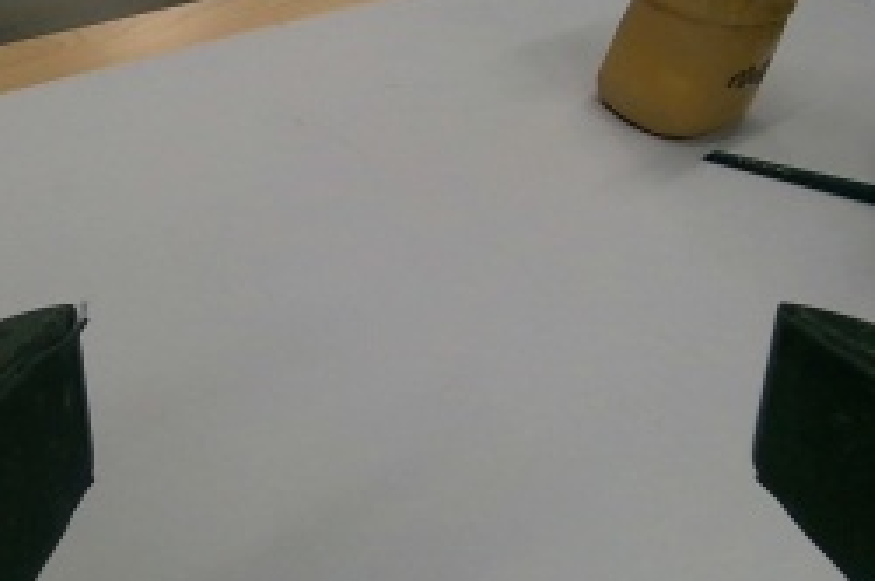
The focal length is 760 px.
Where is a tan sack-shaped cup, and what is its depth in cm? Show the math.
Location: (691, 54)
Endpoints: (631, 3), (767, 60)
Apparent span = √((767 − 631)² + (60 − 3)²) = 147 px
Physical span ≈ 6.9 cm
Depth = focal length × physical span ÷ apparent span = 760 × 6.9 ÷ 147 = 35.7 cm
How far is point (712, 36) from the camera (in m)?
0.34
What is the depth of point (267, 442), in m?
0.23
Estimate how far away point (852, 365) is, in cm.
8.0
